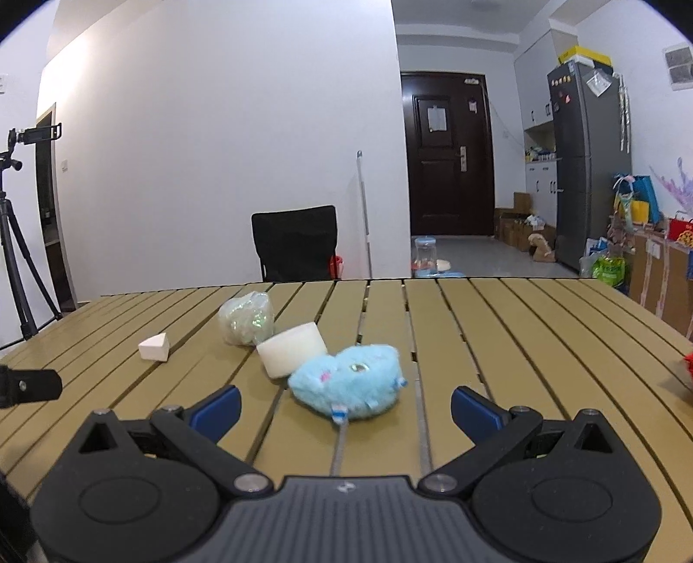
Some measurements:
What depth does the camera see the slatted tan counter located at 520,338 at, in centimeters? Roughly is fine. Just the number.
32
If I'm looking through this camera, how far away is pixel 310,47, in centimeters? Roughly is fine. Just the number.
131
dist the slatted tan counter located at 520,338 to pixel 122,353, in centimeters? Roughly is fine. Just the number.
50
